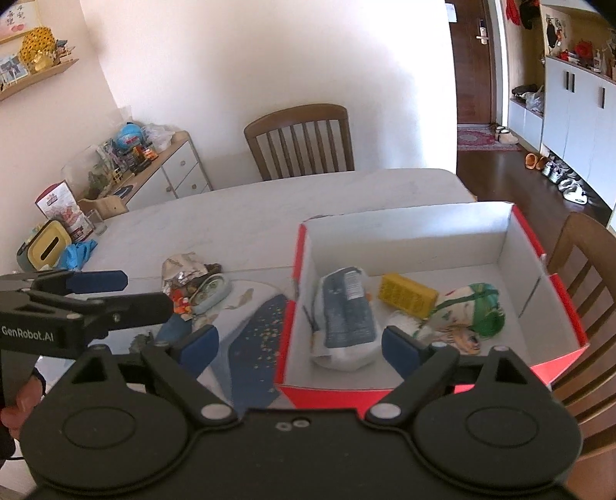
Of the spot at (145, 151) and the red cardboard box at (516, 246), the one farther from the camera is the spot at (145, 151).
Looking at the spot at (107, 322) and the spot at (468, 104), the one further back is the spot at (468, 104).
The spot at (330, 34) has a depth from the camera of 88 cm.
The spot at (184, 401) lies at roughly 6 cm from the camera.
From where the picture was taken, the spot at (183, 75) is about 103 cm away.
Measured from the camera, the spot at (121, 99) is 110 cm away.
